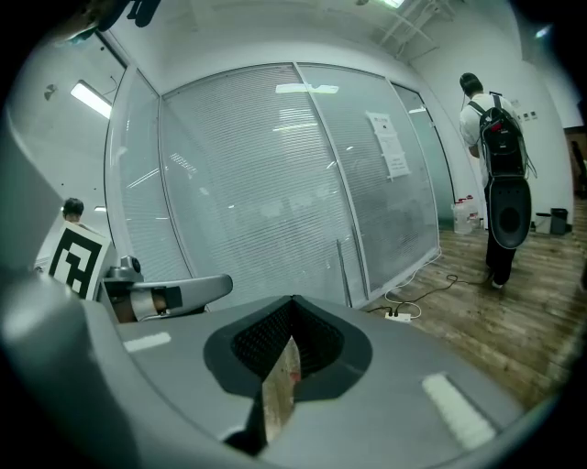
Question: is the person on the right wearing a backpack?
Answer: yes, the person on the right has a dark backpack on.

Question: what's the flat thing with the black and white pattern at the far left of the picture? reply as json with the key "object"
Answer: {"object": "square fiducial marker"}

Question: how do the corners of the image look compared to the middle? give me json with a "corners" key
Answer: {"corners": "darker than the middle"}

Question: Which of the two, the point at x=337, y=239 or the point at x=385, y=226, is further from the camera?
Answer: The point at x=385, y=226 is the more distant one.

